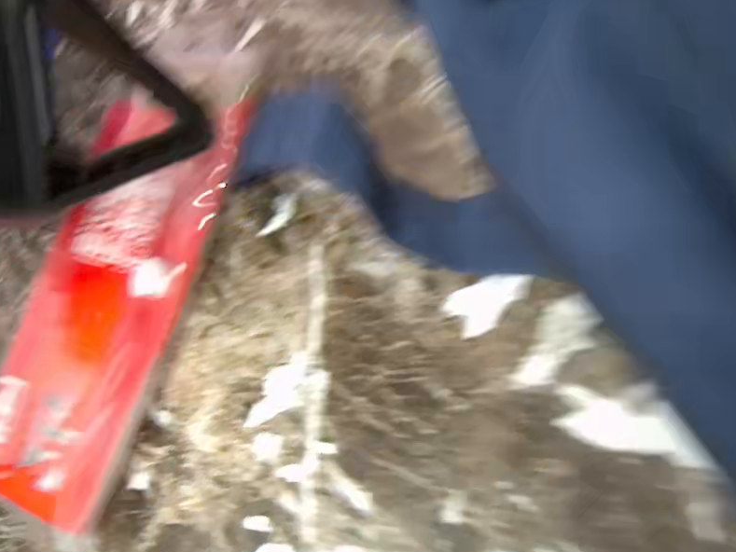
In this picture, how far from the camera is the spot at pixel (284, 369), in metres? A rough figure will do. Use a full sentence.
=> The z-distance from the camera to the spot at pixel (284, 369) is 0.19 metres.
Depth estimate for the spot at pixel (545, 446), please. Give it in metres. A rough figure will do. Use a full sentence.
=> From the viewpoint of this photo, the spot at pixel (545, 446) is 0.15 metres away.
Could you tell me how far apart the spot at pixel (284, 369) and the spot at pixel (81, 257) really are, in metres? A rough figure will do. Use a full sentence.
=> As the crow flies, the spot at pixel (284, 369) to the spot at pixel (81, 257) is 0.10 metres.
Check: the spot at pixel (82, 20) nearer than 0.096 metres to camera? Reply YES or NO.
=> NO
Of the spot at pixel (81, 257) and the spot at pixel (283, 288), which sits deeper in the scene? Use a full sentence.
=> Between the spot at pixel (81, 257) and the spot at pixel (283, 288), the more distant from the lens is the spot at pixel (81, 257).
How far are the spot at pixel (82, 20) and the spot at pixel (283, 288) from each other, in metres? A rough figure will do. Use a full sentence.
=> From the spot at pixel (82, 20) to the spot at pixel (283, 288) it is 0.09 metres.
